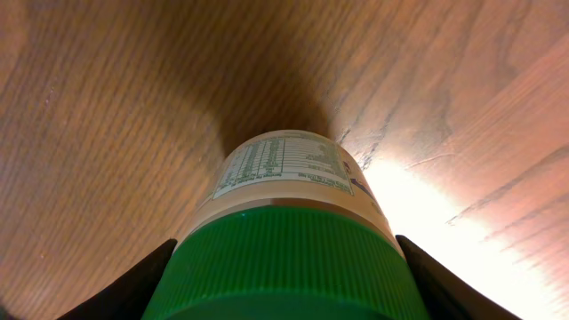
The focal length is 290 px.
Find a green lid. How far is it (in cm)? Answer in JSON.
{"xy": [277, 262], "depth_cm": 5.4}
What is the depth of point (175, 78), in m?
0.14
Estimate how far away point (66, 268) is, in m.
0.18
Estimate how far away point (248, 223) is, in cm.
6.3
